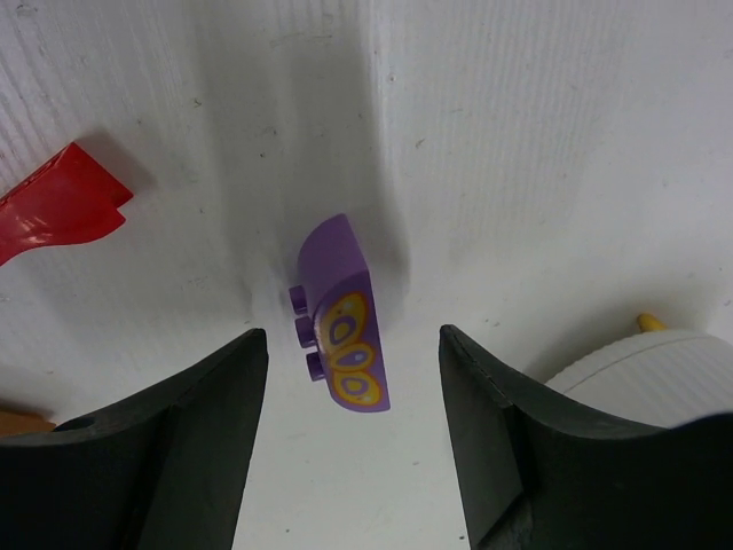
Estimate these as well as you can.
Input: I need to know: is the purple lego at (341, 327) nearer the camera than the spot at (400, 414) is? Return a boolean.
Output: True
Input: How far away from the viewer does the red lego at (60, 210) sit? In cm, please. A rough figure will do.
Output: 11
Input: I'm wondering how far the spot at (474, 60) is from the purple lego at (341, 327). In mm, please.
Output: 84
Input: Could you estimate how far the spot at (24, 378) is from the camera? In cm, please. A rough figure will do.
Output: 15
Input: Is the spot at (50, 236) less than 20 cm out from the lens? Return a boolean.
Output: True
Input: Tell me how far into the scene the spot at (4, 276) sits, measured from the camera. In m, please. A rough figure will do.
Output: 0.13
